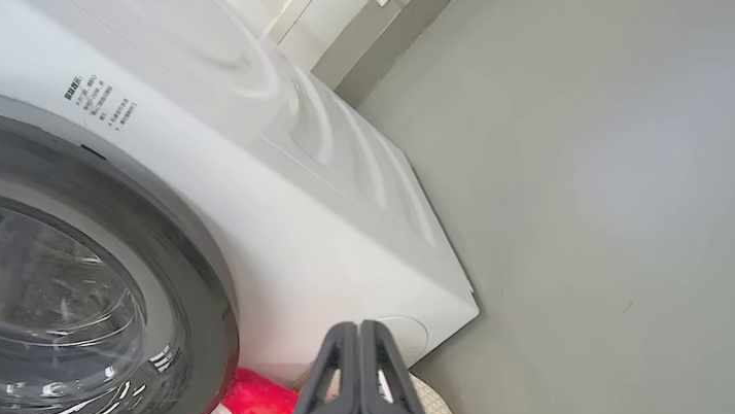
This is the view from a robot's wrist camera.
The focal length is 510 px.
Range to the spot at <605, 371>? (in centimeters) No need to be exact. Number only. 51
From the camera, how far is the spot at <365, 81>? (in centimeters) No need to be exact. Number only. 131
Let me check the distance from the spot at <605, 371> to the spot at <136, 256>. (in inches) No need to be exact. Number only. 18
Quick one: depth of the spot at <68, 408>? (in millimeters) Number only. 572
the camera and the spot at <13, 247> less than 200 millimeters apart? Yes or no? no
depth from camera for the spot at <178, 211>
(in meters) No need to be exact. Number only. 0.45
